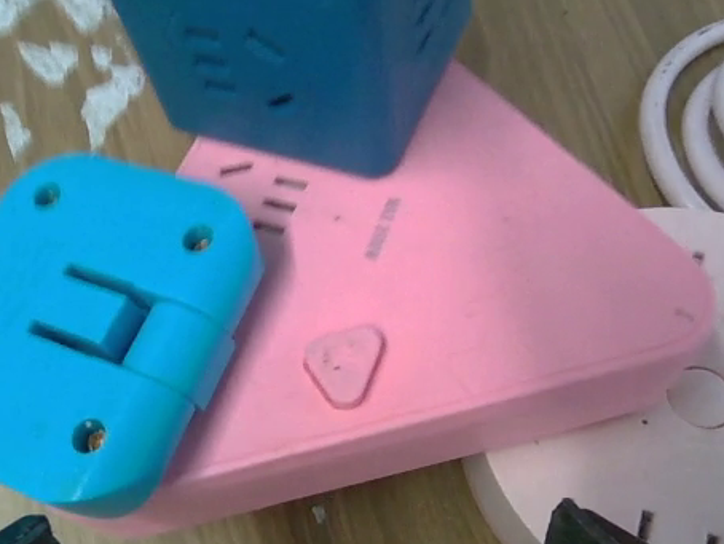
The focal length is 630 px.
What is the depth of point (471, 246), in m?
0.124
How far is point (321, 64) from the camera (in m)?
0.111
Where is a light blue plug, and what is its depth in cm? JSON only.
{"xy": [64, 348], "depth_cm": 11.0}
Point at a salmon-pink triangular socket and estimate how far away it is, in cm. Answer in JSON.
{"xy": [496, 292], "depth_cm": 11.9}
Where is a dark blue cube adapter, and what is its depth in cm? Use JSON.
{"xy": [287, 39], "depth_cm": 10.8}
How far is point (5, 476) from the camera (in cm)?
10.1
